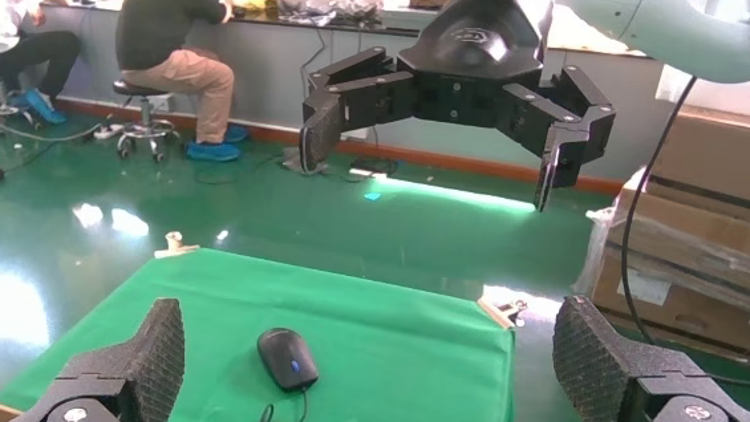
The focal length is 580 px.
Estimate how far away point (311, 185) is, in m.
3.123
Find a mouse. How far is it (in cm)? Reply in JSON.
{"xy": [284, 351], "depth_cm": 73.2}
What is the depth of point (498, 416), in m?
0.690
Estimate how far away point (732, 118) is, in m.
1.673
